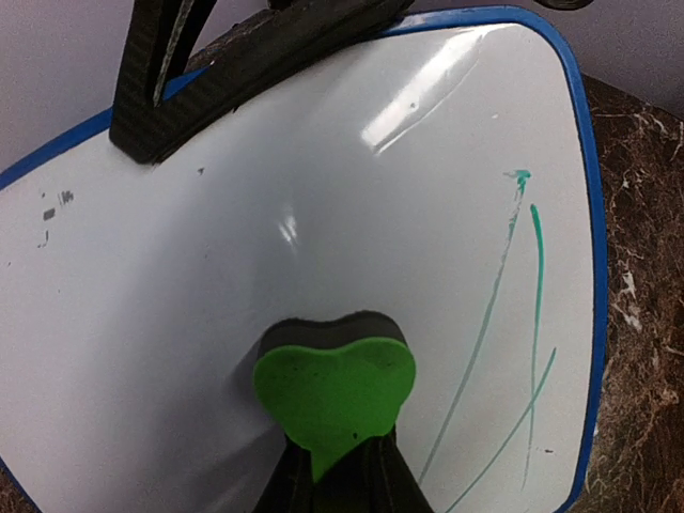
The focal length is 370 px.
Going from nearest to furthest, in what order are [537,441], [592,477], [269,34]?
[269,34], [537,441], [592,477]

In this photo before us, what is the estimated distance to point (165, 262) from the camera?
9.5 cm

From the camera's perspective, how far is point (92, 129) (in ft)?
0.283

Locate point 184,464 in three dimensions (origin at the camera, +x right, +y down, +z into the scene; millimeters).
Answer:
(-56, 78, 115)

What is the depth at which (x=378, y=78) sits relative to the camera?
0.274 ft

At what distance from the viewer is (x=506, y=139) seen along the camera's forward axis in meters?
0.086

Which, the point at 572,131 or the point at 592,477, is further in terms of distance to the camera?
the point at 592,477

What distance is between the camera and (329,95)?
0.085 metres

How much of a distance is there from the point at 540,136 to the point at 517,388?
0.259ft

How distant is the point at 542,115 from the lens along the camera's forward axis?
0.084 m

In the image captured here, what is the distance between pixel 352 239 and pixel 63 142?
92 mm

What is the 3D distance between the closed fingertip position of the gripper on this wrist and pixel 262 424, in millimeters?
29

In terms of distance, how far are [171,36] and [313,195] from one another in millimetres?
58

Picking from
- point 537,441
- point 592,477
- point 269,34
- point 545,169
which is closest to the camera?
point 269,34

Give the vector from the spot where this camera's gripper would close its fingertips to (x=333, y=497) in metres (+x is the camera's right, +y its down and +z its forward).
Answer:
(-0.002, 0.010, -0.008)

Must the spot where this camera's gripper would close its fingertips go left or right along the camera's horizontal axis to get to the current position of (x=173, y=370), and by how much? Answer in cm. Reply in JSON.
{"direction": "left", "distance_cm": 5.2}

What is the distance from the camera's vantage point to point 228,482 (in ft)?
0.382

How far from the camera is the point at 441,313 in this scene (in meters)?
0.098

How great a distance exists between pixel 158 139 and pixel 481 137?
0.083 m

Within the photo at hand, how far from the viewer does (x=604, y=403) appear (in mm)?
165

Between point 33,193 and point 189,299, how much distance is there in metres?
0.066

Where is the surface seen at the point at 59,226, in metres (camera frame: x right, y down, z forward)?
(-0.086, -0.010, 0.093)

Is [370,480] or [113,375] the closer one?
[370,480]

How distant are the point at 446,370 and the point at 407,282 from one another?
0.103 ft

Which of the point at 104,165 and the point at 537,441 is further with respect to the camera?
the point at 537,441

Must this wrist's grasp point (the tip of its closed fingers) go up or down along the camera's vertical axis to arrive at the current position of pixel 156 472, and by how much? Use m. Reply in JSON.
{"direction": "down", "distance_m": 0.032}

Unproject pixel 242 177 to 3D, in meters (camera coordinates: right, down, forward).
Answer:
(-0.023, -0.020, 0.090)
